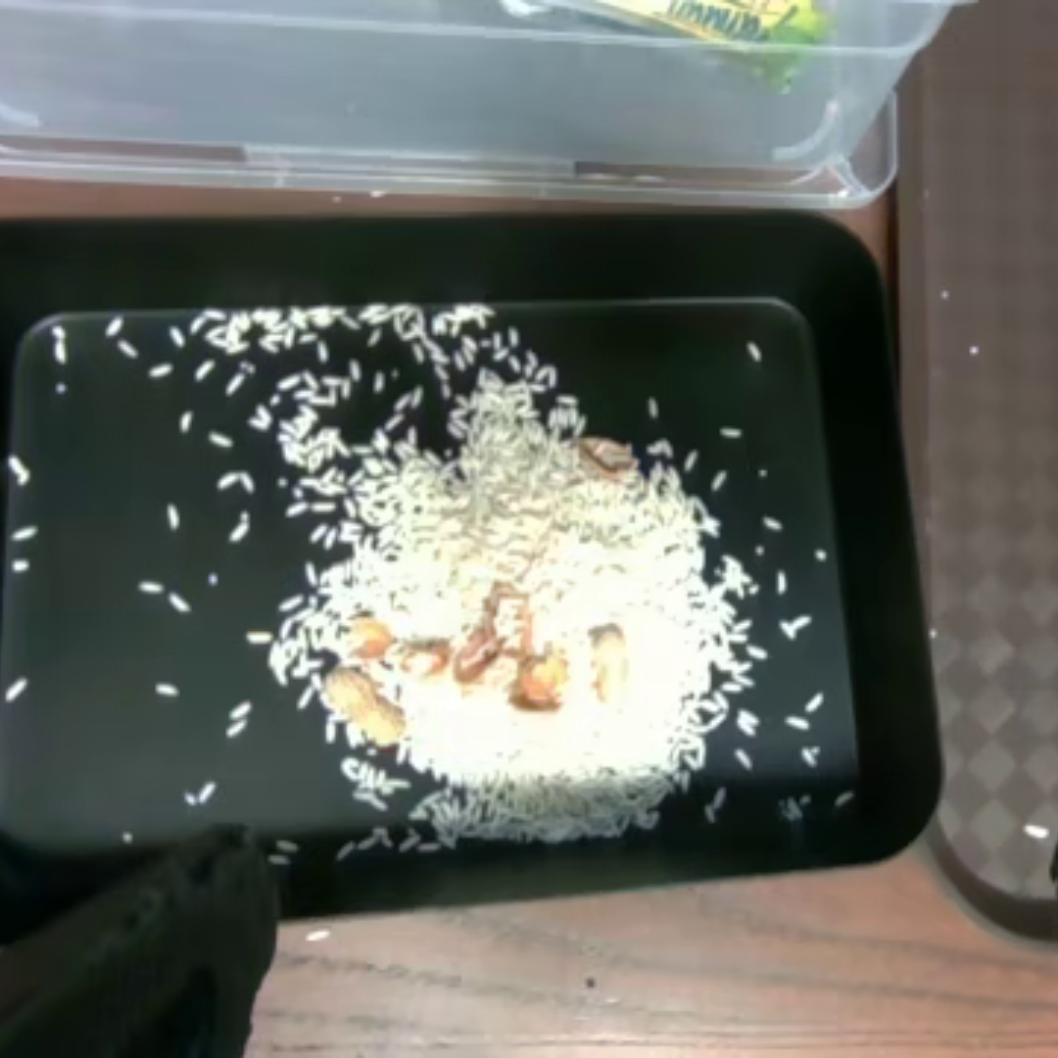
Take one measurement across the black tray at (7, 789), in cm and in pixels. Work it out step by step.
Real size ≈ 19.6 cm
Edge pixels: (339, 221), (400, 906)
Size in the image = √((400 − 339)² + (906 − 221)²) = 688 px
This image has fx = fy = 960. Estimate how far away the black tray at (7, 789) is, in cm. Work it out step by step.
Depth = focal length × real size ÷ size in the image = 960 × 19.6 ÷ 688 = 27.3 cm
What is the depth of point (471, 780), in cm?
27.7
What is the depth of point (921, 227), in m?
0.325
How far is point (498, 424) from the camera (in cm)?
29.9
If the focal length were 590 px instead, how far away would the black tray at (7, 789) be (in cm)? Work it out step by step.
Depth = focal length × real size ÷ size in the image = 590 × 19.6 ÷ 688 = 16.8 cm
